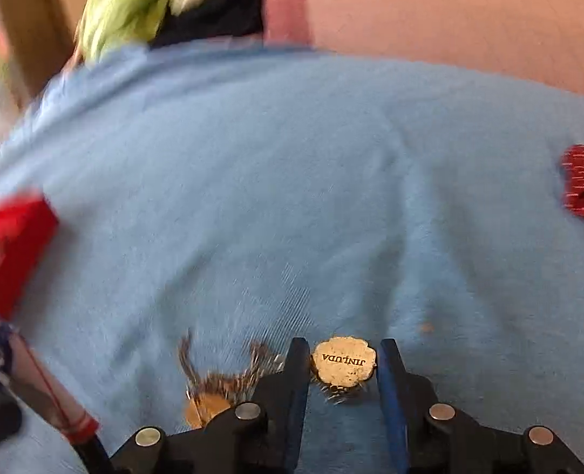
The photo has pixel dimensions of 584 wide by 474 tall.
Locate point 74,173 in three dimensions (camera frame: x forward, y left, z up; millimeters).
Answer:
(305, 243, 73)

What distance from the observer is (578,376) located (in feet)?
0.329

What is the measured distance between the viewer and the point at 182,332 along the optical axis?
0.523ft

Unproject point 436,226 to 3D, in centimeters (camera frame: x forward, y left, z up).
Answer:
(17.5, -8.1, 0.7)

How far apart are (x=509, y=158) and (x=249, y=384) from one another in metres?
0.231

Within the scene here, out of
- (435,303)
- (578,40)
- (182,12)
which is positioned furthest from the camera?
(182,12)

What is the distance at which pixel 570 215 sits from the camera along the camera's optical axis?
0.161 m

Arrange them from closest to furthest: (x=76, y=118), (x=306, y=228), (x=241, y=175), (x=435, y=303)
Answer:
1. (x=435, y=303)
2. (x=306, y=228)
3. (x=241, y=175)
4. (x=76, y=118)

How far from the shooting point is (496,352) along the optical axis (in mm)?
121

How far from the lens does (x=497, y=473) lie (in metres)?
0.052

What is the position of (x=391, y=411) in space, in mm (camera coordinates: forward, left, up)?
(81, -27, -49)

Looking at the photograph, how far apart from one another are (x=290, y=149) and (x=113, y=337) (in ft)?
0.588

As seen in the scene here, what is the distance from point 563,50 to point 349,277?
1.474 feet

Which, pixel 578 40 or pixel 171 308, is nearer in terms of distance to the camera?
pixel 171 308

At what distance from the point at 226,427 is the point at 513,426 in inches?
4.51

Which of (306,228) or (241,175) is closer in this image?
(306,228)

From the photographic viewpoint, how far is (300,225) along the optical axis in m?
0.193

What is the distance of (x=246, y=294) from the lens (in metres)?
0.169

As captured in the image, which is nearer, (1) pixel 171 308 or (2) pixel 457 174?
(1) pixel 171 308

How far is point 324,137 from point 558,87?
343mm

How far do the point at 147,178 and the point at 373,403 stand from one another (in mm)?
241

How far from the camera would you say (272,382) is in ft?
0.303

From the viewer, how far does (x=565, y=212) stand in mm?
163
